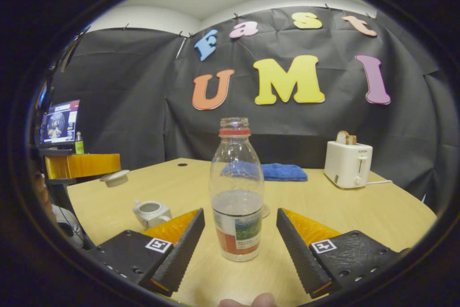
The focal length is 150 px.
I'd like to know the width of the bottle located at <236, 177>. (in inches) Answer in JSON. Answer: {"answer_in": 2.2}
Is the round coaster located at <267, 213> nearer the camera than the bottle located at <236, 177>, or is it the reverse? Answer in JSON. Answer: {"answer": "bottle"}
